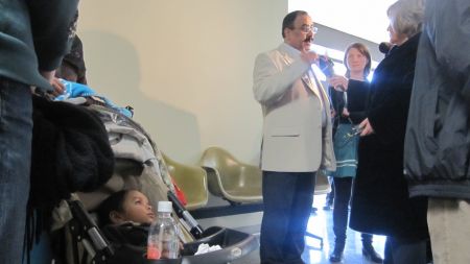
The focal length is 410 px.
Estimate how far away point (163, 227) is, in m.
1.197
